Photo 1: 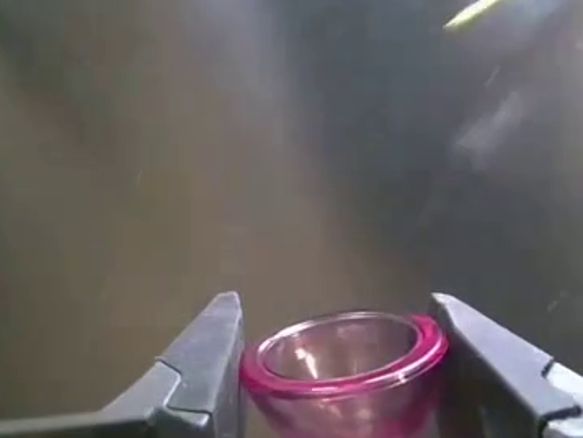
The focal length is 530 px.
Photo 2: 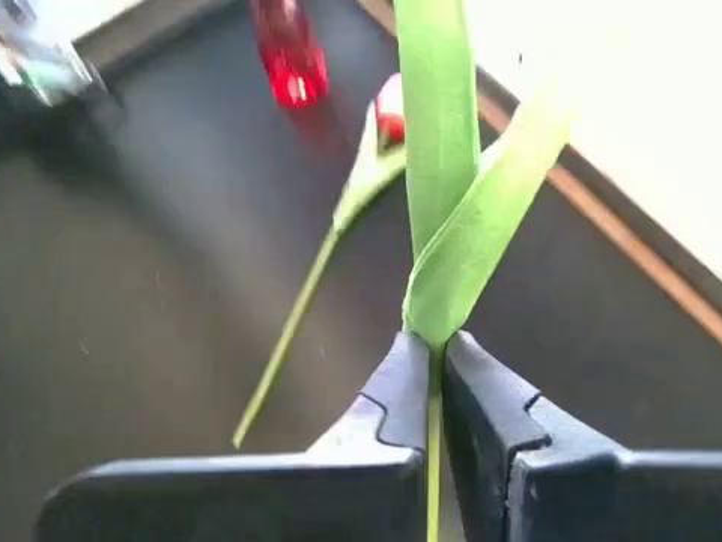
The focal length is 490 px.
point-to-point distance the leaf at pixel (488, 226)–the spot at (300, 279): 31.4 cm.
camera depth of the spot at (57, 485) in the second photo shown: 37.9 cm.
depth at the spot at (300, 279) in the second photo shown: 40.2 cm.
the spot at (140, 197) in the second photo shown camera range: 45.8 cm.
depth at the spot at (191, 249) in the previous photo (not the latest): 24.0 cm.
